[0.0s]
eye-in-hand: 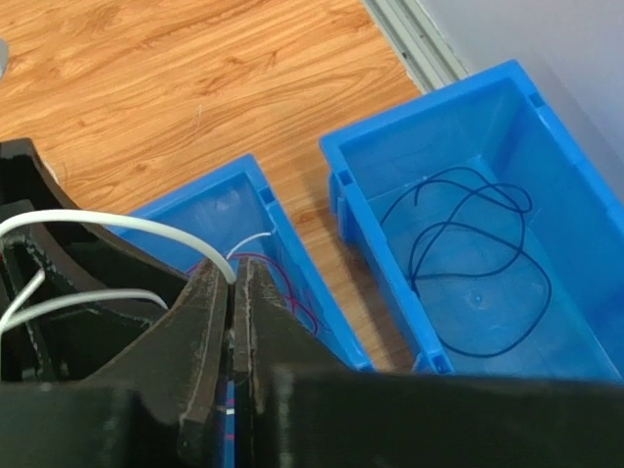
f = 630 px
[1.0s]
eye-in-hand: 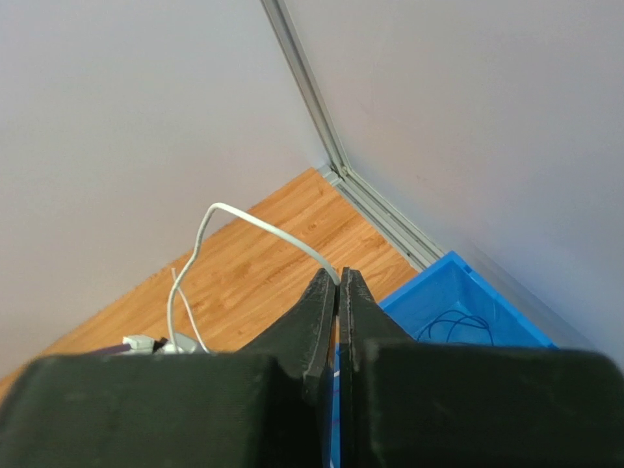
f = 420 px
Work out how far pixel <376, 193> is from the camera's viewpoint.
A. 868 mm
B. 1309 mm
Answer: A
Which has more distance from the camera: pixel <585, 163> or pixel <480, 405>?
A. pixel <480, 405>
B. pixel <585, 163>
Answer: B
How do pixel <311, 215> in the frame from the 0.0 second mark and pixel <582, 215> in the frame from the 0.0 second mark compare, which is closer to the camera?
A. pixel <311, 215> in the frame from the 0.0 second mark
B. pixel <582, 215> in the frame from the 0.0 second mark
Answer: B
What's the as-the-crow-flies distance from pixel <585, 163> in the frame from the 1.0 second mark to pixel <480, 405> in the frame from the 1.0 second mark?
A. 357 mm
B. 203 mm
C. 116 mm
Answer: A
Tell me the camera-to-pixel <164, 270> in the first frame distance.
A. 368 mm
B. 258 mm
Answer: B
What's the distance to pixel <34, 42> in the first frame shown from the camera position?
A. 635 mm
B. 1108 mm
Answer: A
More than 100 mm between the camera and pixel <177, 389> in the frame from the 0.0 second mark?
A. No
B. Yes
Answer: A
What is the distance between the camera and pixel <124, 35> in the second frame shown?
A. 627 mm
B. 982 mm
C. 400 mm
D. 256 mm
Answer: A
